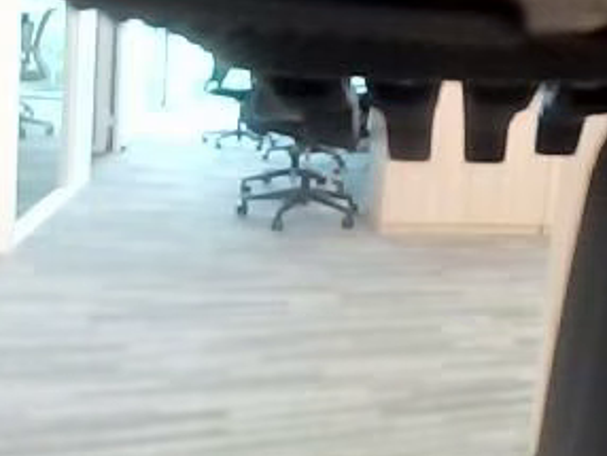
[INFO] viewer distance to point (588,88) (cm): 7
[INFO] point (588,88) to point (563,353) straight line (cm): 3
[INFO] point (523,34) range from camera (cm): 5
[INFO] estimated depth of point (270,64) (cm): 7
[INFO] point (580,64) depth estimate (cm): 6
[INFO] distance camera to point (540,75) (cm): 6
